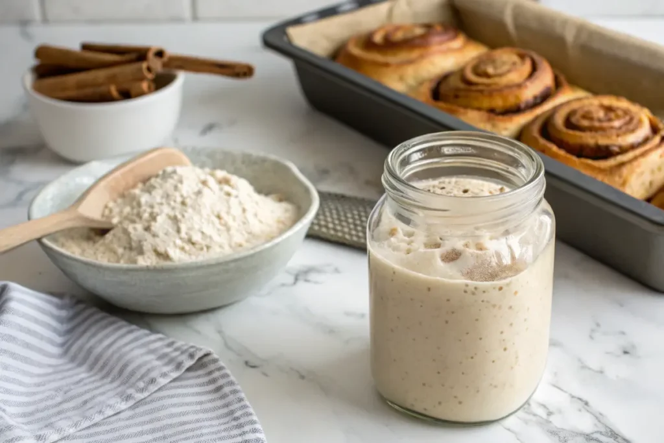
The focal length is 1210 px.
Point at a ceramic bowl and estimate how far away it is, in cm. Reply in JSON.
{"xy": [193, 274], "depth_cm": 58.3}
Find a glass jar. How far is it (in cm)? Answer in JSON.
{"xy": [461, 277], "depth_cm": 51.6}
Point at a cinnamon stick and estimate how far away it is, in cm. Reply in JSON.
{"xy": [98, 78], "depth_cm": 75.7}
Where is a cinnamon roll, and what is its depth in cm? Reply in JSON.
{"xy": [498, 90], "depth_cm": 75.6}
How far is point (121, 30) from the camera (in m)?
1.024
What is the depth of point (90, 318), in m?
0.611
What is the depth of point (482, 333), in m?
0.525
